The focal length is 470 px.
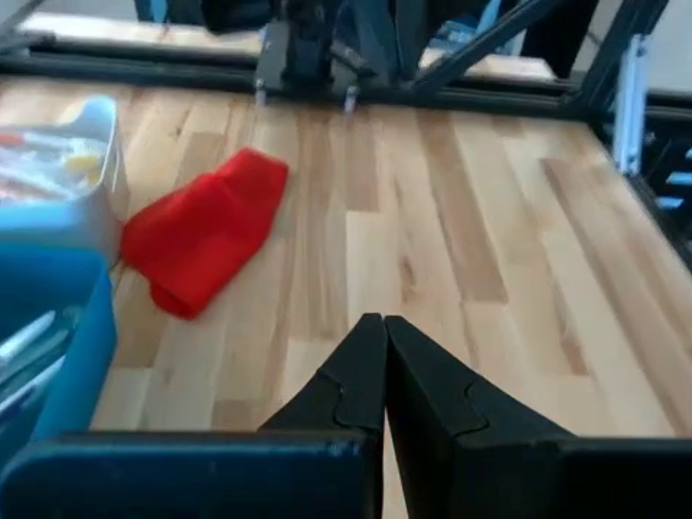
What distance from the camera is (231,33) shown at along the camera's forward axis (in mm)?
245

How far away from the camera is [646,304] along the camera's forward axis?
1.303 ft

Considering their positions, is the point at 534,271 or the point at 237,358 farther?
the point at 534,271

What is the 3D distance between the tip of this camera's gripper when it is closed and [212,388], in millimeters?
230

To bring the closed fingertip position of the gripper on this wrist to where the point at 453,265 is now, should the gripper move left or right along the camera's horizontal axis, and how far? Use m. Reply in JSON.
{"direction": "right", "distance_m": 0.084}

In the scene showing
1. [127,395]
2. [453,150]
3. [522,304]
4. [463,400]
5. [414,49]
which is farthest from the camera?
[453,150]

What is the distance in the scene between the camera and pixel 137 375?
0.31 meters

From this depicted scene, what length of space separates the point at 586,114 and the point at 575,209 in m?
0.20

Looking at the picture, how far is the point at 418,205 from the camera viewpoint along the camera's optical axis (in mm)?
459

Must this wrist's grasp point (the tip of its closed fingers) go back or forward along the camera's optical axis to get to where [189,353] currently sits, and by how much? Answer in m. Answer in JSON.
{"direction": "forward", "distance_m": 0.214}

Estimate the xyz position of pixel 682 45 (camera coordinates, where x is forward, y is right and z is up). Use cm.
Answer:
(291.8, 210.0, 133.5)

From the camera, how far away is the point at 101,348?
0.942ft

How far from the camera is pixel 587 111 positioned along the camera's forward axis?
0.60m

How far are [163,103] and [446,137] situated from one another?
335mm

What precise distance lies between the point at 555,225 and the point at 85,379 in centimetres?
41.7

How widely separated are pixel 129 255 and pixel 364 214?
0.681ft

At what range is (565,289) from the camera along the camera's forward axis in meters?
0.40

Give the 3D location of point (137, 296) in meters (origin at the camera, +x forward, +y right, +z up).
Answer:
(0.353, -0.159, -0.028)

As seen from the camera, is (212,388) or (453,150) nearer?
(212,388)

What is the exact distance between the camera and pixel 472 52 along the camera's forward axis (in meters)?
0.54

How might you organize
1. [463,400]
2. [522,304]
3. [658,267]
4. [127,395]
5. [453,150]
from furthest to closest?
[453,150] > [658,267] > [522,304] > [127,395] > [463,400]

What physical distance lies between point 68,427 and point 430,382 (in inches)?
9.84

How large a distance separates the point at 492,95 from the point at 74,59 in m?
0.53

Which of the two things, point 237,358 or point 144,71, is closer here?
point 237,358

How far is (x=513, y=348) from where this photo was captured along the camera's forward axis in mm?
353

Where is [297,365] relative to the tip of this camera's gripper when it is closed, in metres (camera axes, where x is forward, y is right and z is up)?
(0.216, -0.043, -0.054)

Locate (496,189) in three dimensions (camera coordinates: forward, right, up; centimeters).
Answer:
(49.1, 15.7, 7.3)
